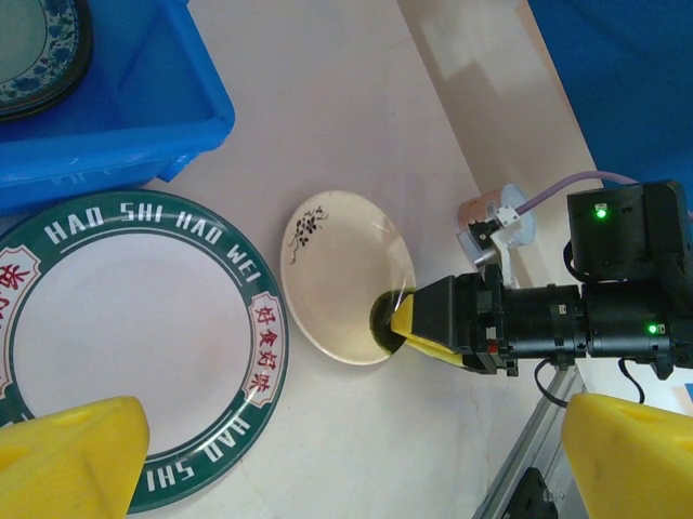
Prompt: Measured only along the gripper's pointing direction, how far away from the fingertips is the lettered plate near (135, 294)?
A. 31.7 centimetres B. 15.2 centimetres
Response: B

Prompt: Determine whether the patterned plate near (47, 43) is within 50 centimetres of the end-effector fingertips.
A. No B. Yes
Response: B

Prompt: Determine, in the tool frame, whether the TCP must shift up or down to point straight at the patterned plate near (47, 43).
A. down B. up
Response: B

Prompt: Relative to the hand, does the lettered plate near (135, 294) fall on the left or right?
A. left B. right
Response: A

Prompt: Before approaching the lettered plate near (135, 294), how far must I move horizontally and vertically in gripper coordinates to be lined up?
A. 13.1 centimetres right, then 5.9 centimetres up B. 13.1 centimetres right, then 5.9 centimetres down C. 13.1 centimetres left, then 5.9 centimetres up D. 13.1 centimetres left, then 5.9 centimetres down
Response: D

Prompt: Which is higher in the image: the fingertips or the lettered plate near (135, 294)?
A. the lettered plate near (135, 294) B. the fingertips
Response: A

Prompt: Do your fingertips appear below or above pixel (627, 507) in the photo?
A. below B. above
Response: B

